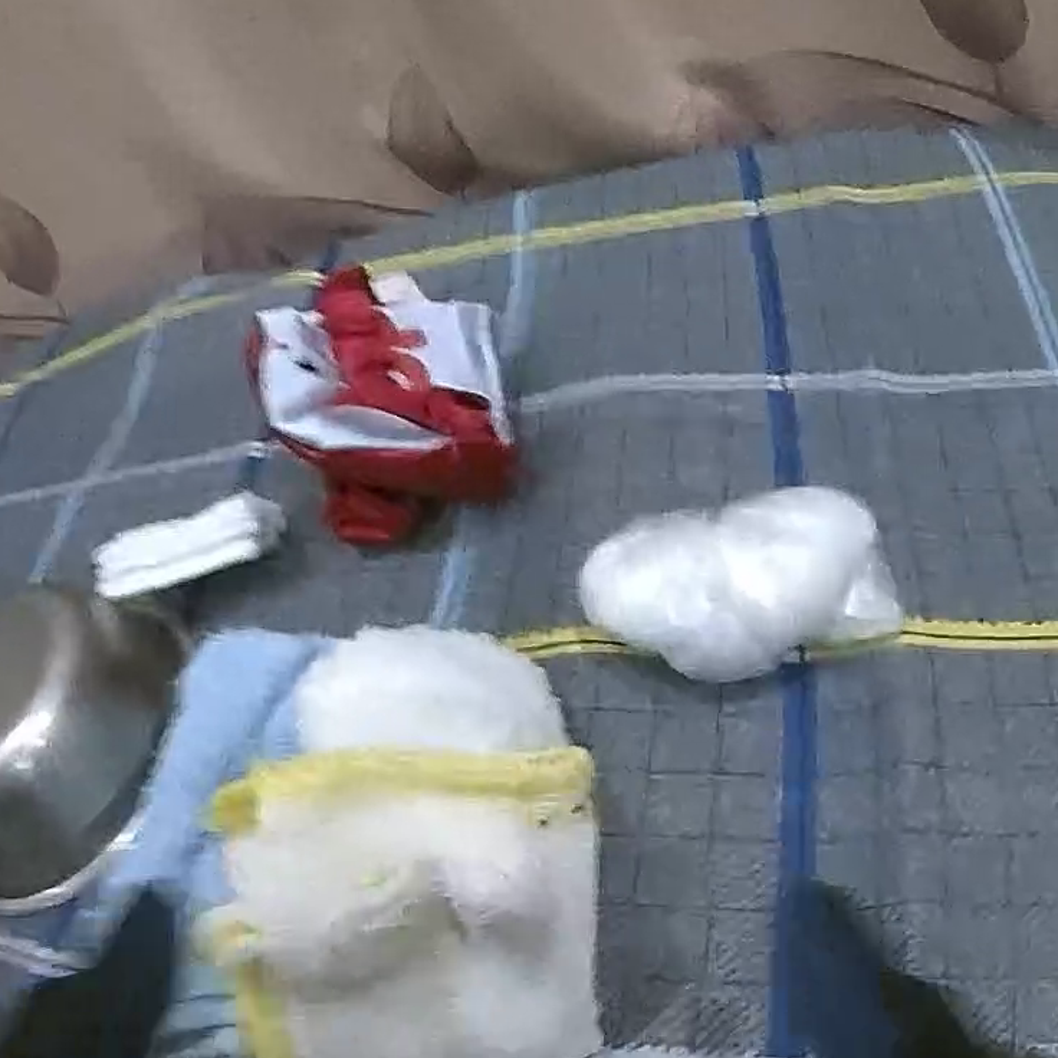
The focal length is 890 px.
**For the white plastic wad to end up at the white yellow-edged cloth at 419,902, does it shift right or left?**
left

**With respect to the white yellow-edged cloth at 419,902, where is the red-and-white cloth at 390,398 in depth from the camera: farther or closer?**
farther

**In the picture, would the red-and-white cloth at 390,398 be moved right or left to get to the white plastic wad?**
right

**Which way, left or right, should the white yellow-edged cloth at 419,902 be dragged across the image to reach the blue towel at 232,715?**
left

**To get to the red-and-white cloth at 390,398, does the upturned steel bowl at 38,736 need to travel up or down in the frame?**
up

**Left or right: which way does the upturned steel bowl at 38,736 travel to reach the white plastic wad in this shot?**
right

